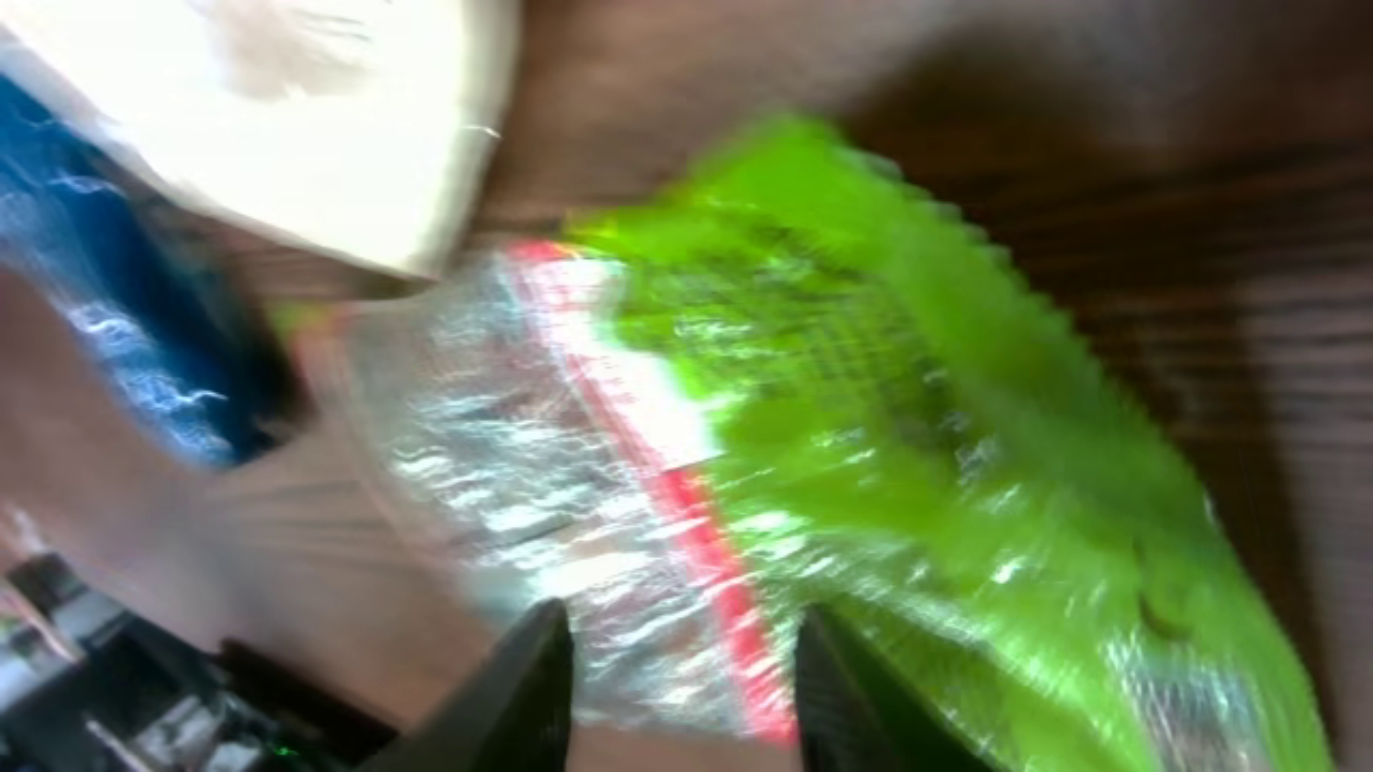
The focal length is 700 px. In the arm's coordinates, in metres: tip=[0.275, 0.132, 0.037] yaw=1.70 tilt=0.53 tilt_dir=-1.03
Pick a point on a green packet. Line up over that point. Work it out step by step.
Green packet: at (908, 511)
Going straight down, the gripper lands at: (807, 430)
Offset right in the picture ≈ 0.022 m
Offset up in the picture ≈ 0.009 m (as if seen from straight overhead; perspective puts the point's pixel below the landing spot)
Picture right, in the arm's axes = (cos(yaw), sin(yaw)) = (cos(1.70), sin(1.70)) = (-0.129, 0.992)
Picture up, in the arm's axes = (-sin(yaw), cos(yaw)) = (-0.992, -0.129)
Move = offset right × picture right + offset up × picture up = 0.022 × (-0.129, 0.992) + 0.009 × (-0.992, -0.129) = (-0.012, 0.021) m
Target = tip + move = (0.275, 0.132) + (-0.012, 0.021) = (0.263, 0.153) m
Length of the move = √((-0.012)² + 0.021²) = 0.024 m
Lined up before the move (within 0.02 m)? 0.024 ≥ 0.02, so no
